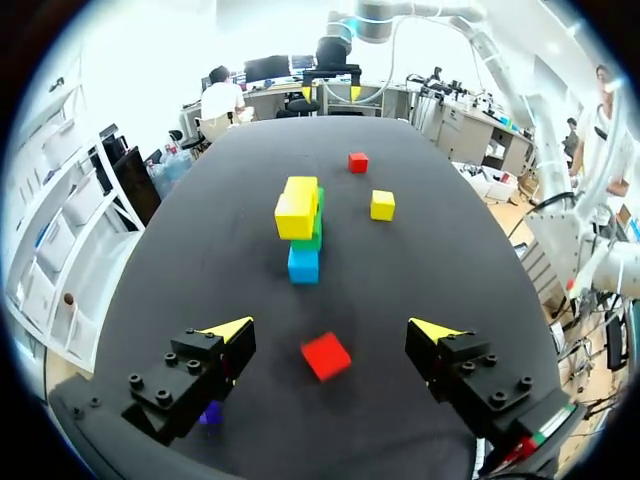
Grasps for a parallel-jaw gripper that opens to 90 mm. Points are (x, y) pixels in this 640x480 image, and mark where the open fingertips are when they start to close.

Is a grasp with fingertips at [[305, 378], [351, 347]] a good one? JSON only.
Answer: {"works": true}

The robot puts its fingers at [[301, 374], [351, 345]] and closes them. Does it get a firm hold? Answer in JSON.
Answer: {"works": true}

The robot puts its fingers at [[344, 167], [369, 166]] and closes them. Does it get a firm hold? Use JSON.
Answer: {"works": true}

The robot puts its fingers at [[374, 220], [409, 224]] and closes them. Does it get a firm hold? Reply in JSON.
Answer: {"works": false, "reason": "slips"}

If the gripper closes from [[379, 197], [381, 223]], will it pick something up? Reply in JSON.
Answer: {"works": true}

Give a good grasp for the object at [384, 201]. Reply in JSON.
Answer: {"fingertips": [[363, 207], [397, 212]]}

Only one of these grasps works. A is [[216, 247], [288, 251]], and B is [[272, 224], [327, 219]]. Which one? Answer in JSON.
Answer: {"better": "B", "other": "slips"}

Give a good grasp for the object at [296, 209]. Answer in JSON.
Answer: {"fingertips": [[267, 215], [337, 220]]}

